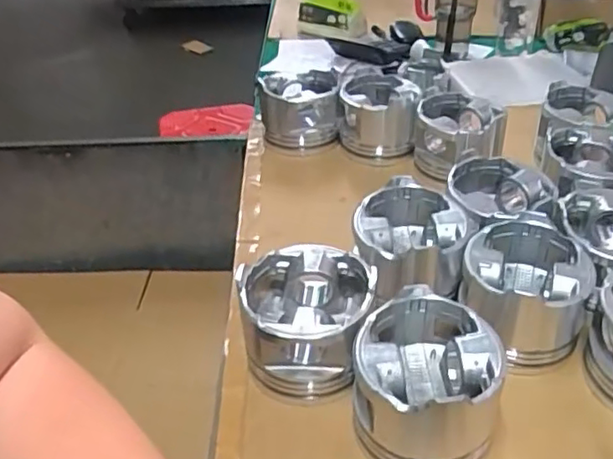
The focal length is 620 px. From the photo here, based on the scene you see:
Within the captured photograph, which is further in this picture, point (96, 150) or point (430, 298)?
point (96, 150)

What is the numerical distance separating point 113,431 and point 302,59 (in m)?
1.067

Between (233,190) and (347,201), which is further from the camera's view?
(233,190)

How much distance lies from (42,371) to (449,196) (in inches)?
14.76

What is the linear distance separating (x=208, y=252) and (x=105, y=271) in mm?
234

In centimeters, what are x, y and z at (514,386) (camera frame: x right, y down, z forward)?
(16.6, 12.4, 48.4)

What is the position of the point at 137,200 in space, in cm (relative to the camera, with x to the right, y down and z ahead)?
(-37.3, -6.8, 141.5)

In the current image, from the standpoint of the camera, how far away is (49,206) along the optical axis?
1420 millimetres

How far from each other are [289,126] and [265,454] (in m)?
0.431

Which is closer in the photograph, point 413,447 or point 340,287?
point 413,447

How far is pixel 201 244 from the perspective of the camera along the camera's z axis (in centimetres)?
145.4

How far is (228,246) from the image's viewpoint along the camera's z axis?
4.749 feet

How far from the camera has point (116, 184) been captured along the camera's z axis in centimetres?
139.2

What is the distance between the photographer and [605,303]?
1.487 ft

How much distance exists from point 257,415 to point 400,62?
2.720 ft

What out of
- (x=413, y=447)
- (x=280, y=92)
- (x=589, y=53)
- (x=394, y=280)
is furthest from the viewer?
(x=589, y=53)

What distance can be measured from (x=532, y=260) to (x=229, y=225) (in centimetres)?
95.5

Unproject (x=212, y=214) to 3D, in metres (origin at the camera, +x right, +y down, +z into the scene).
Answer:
(-0.208, -0.036, 1.408)

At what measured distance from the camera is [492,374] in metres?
0.399

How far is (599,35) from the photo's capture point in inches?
49.12

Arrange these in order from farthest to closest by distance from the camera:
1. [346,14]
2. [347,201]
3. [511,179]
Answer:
[346,14], [347,201], [511,179]

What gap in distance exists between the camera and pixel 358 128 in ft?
2.473

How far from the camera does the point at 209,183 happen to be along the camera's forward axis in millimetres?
1357
